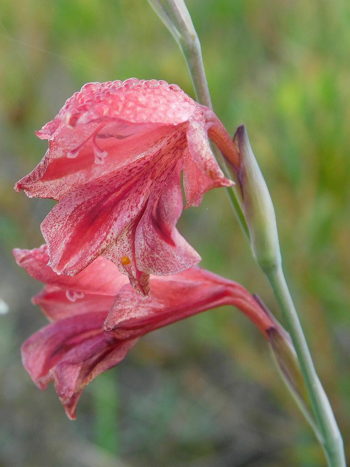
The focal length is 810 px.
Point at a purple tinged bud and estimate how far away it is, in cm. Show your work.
Location: (257, 205)
Endpoints: (239, 127), (271, 268)
Size in pixels = sqrt((271 - 239)^2 + (268 - 127)^2) = 145 px
Physical size ≈ 3.6 cm
Depth = focal length * physical size / size in pixels = 810 * 3.6 / 145 = 20.1 cm
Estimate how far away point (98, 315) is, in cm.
21.8
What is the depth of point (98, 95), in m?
0.179
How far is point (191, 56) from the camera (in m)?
0.199
